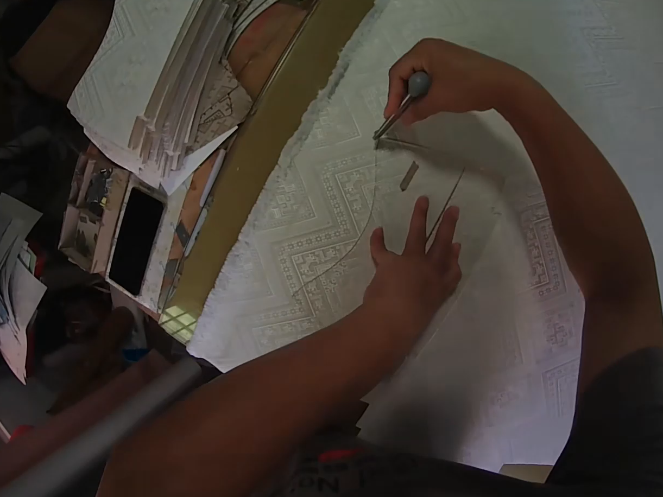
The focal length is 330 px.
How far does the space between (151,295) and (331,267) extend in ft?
0.942

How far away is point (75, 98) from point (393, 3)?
46.2 centimetres

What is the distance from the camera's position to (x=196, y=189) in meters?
0.436

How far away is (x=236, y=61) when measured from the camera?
406mm

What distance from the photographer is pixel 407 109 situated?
1.006 ft

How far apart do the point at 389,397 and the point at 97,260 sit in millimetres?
480

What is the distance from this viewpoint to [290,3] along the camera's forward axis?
1.265ft

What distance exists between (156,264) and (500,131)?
0.508 metres

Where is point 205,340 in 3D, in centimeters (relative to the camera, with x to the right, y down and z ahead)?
(-17.2, 12.9, 42.5)

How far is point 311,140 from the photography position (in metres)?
0.386

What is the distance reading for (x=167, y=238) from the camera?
1.461 ft

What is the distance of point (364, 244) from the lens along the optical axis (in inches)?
15.27

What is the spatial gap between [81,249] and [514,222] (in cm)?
67.1

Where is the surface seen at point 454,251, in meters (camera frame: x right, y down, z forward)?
(0.137, 0.004, 0.352)

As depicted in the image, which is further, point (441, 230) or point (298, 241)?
point (298, 241)

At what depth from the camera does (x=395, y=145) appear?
374 millimetres

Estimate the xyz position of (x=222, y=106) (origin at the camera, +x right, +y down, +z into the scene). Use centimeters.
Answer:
(-14.8, -19.3, 40.8)

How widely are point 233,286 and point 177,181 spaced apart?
17.3cm

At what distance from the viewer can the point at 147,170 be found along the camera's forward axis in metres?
0.394
